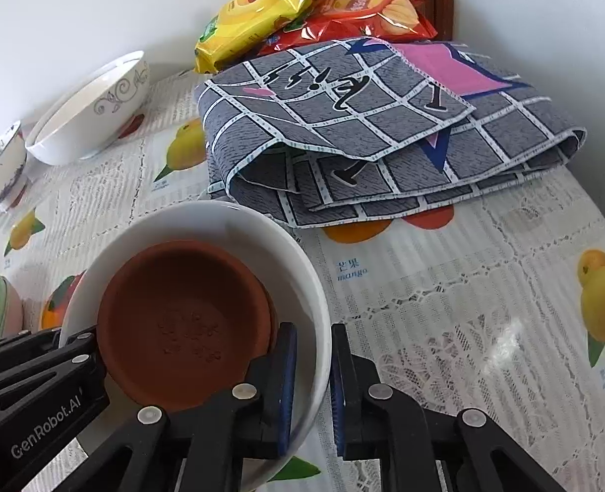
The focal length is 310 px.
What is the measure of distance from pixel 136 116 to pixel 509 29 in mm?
518

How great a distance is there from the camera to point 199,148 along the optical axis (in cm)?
25.2

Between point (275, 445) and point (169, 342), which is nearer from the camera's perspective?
point (275, 445)

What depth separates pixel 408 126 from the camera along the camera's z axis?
17.9 centimetres

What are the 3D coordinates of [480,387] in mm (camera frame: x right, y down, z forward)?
(86, 68, 118)

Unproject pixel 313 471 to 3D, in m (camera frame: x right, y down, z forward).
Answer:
(0.004, 0.103, 0.113)

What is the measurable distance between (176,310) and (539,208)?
0.228m

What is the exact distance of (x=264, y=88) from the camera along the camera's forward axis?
0.721ft

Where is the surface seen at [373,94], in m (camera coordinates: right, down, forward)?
(0.053, -0.114, 0.206)

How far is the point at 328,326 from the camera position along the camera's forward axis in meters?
0.094

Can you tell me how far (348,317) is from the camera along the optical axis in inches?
5.96

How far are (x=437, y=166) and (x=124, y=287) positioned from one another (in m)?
0.182

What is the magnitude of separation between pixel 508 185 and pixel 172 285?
0.675ft

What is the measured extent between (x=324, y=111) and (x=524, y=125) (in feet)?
0.462

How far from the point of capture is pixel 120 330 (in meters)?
0.110

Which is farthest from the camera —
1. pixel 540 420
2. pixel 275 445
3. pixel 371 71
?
pixel 371 71

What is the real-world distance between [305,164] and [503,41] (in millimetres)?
388

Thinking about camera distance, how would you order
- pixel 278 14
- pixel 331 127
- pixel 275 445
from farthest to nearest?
pixel 278 14 → pixel 331 127 → pixel 275 445

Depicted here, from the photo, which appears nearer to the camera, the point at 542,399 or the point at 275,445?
the point at 275,445

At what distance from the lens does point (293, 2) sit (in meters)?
0.240

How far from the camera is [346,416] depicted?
69 mm

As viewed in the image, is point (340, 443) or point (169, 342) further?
point (169, 342)

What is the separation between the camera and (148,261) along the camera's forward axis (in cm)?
11.9
